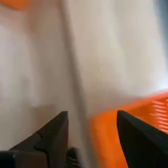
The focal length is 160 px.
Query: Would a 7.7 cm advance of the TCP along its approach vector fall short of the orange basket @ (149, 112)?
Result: yes
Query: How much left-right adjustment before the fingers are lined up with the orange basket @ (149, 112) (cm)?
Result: Probably 11.4 cm to the right.
